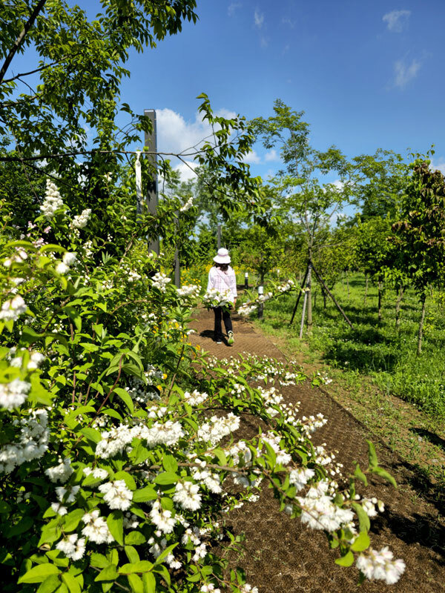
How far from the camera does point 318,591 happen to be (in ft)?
7.02

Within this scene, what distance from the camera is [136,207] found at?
107 inches

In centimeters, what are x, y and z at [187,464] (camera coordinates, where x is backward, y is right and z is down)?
(-110, -13, 63)

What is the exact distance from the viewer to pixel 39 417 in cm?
105

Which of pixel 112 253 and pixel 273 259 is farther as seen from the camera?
pixel 273 259

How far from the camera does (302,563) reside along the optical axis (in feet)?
7.66

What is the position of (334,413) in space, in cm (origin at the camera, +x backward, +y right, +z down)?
(-475, 183, 192)

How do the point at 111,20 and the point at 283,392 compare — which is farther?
the point at 283,392

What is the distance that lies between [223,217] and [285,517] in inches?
113

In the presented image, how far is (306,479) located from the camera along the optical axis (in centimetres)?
101

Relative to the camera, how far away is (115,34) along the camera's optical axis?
3420 millimetres

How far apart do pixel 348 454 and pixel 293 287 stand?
2.82m

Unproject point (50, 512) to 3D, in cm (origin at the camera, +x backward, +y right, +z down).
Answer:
(-89, -52, 66)

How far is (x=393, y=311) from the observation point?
38.5 ft

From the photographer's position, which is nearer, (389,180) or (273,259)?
(273,259)

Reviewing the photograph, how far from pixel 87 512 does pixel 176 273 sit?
22.5 ft

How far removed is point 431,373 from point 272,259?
6.81 metres

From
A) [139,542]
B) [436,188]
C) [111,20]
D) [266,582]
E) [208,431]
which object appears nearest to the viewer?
[139,542]

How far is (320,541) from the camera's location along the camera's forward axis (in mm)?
2521

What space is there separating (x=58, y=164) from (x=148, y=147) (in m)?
1.01

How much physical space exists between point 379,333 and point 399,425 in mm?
4673

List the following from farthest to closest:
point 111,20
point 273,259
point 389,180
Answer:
point 389,180
point 273,259
point 111,20

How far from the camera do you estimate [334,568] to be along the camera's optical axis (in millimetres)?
2311
